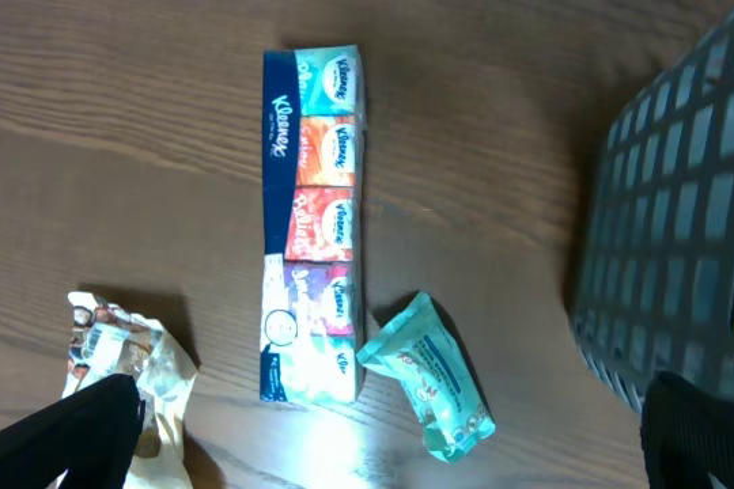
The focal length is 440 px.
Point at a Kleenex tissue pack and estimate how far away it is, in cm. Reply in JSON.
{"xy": [314, 87], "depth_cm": 32.8}
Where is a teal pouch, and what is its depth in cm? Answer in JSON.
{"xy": [411, 353], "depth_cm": 32.8}
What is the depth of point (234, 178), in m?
0.393
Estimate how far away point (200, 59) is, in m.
0.397
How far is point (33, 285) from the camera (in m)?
0.405
